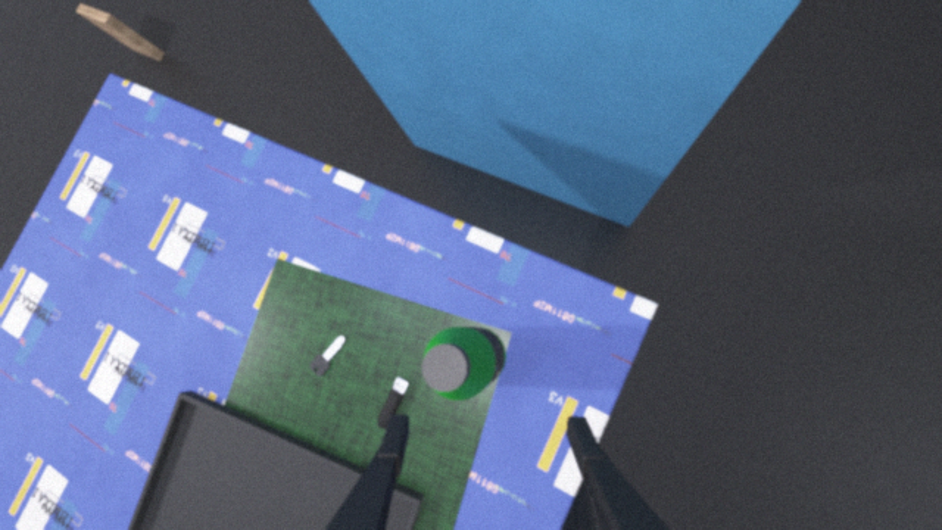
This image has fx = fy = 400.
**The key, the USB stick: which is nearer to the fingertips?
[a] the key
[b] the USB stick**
b

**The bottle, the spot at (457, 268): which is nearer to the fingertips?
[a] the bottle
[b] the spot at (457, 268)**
a

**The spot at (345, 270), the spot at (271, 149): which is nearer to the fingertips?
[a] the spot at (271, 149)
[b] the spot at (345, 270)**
b

